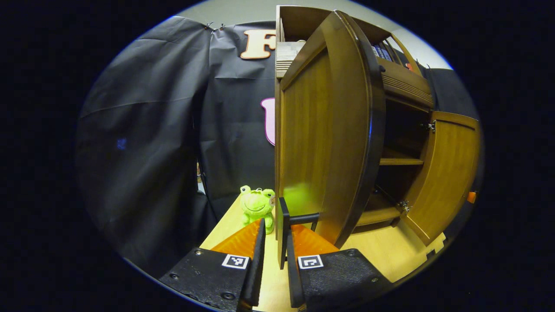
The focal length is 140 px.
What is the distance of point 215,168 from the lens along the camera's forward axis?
51.1 cm

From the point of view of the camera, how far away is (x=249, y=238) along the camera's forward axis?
0.320ft

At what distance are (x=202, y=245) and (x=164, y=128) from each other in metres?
0.40

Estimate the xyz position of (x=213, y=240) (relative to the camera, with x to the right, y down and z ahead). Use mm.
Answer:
(-193, 280, 319)

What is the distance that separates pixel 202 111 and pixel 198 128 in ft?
0.25

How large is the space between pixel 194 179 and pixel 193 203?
114 millimetres

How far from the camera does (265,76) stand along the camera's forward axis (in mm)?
525

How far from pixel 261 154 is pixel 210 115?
27.8 centimetres

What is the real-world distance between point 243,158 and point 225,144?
0.11 m

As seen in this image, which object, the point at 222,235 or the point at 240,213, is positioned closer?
the point at 222,235

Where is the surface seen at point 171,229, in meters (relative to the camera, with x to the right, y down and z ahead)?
(-0.354, 0.270, 0.305)

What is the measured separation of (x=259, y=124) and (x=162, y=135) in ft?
1.24

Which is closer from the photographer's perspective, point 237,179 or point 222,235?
point 222,235

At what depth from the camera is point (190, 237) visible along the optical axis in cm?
39.0

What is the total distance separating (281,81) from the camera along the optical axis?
213 mm

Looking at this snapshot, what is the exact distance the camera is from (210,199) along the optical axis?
20.28 inches

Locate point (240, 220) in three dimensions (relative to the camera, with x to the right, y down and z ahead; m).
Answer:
(-0.125, 0.246, 0.427)

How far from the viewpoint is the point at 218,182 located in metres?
0.53

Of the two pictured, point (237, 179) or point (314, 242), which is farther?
point (237, 179)

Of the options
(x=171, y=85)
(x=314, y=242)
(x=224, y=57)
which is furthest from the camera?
(x=224, y=57)

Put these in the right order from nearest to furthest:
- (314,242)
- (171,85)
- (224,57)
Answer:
(314,242), (171,85), (224,57)

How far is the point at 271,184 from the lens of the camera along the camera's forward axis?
0.62 m

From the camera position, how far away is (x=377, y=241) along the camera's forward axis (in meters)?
0.27
